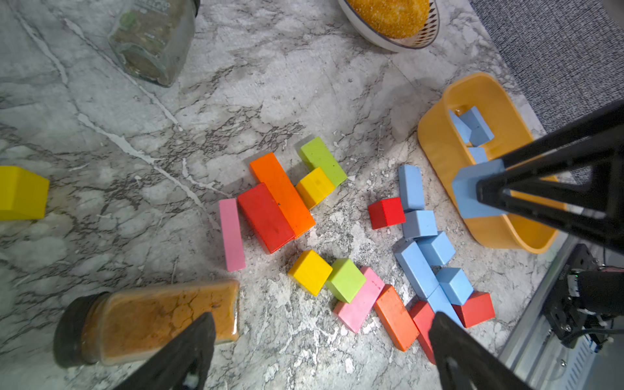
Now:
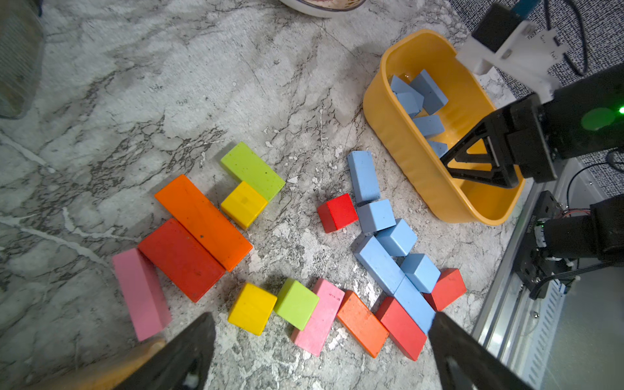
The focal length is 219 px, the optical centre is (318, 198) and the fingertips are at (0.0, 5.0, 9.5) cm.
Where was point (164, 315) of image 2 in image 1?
[242, 259]
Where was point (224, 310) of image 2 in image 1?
[283, 271]
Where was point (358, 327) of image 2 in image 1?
[393, 318]
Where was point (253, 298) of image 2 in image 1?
[315, 263]
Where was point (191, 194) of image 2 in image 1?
[275, 169]
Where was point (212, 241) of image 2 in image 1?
[286, 210]
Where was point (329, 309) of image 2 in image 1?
[370, 294]
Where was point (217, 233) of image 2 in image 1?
[291, 205]
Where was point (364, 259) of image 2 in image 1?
[404, 260]
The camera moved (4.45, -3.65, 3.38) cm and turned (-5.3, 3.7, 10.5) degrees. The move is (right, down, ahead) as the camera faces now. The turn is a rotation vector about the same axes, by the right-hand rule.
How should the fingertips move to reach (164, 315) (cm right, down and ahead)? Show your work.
Same point in image 1: (242, 259)
Lens distortion: small
With the camera's turn undone = (242, 259) rotated by (5.3, -3.7, -10.5) degrees = (239, 253)
Shift in x = 239 - 164 = 75 px
Pixels from centre = 239 - 318 = -79 px
Depth = (focal length * move right - pixels from centre * move ahead) / shift = (219 * 4.45 - (-79) * 3.38) / 75 = (974.55 - (-267.02)) / 75 = 1241.57 / 75 = 16.6 cm
Right of the camera: about -11.8 cm
Down from the camera: about 8.4 cm
From the fingertips = (right, down, depth) - fingertips = (-11.8, 8.4, 16.6) - (0.0, 5.0, 9.5) = (-11.8, 3.4, 7.1) cm
Between the fingers? no
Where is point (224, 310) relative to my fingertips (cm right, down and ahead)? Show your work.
Same point in image 1: (283, 271)
Lens distortion: small
With the camera's turn undone = (283, 271) rotated by (5.3, -3.7, -10.5) degrees = (281, 256)
Shift in x = 281 - 224 = 57 px
Pixels from centre = 281 - 318 = -37 px
Depth = (focal length * move right - pixels from centre * move ahead) / shift = (219 * 4.45 - (-37) * 3.38) / 57 = (974.55 - (-125.06)) / 57 = 1099.61 / 57 = 19.3 cm
Right of the camera: about -8.3 cm
Down from the camera: about 9.3 cm
From the fingertips = (right, down, depth) - fingertips = (-8.3, 9.3, 19.3) - (0.0, 5.0, 9.5) = (-8.3, 4.3, 9.8) cm
Between the fingers? no
